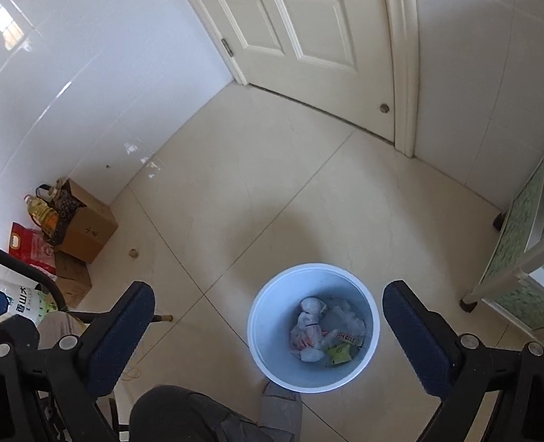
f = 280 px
| z offset the surface at (x=153, y=216) from the surface at (x=156, y=347) (cm) | 28.0 |
| the surface at (x=347, y=88)-the surface at (x=273, y=115) closer to camera | surface at (x=347, y=88) |
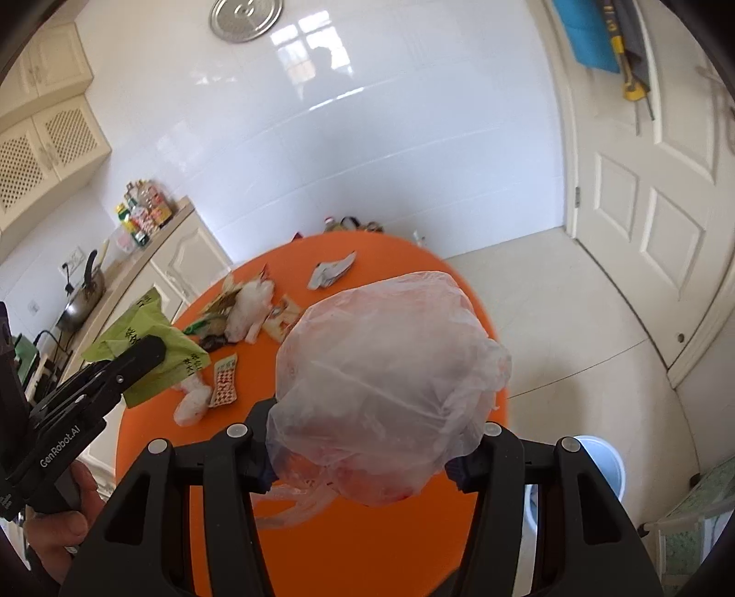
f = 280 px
| z offset the surface at (x=513, y=155) from the surface at (x=349, y=372) (cm) | 93.6 |
| the surface at (x=161, y=499)-the surface at (x=347, y=218) closer to camera | surface at (x=161, y=499) |
